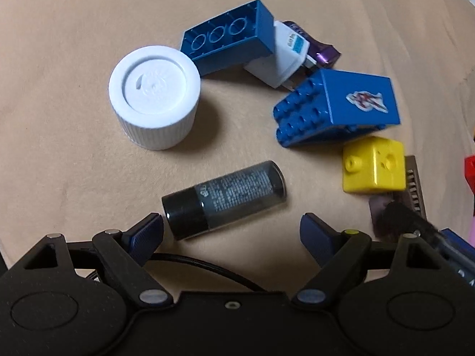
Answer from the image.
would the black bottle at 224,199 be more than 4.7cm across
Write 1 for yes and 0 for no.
0
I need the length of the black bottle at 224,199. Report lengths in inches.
2.7in
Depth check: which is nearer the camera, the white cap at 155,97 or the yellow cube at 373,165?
The white cap
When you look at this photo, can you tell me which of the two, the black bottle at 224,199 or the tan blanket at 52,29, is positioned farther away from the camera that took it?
The tan blanket
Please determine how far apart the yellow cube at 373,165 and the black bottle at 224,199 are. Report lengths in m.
0.101m
